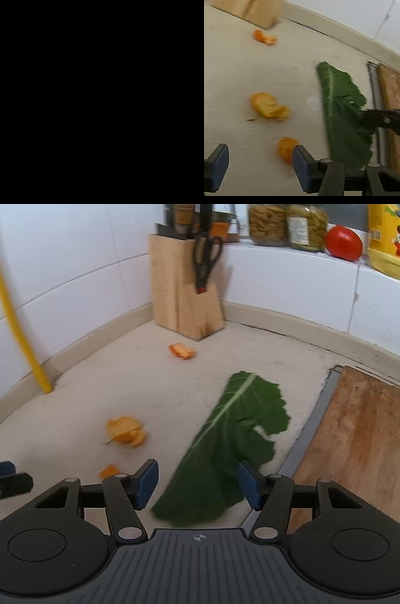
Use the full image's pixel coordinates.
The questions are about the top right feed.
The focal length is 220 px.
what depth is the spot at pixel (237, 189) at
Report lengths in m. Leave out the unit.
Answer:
0.188
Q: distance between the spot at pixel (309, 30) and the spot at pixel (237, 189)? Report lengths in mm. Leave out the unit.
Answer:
423
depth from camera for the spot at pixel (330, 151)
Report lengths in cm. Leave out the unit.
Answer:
26.0
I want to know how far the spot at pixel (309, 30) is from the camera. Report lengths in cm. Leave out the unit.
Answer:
51.9
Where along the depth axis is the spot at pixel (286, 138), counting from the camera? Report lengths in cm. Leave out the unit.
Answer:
23.5
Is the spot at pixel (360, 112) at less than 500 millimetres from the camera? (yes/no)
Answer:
Yes.
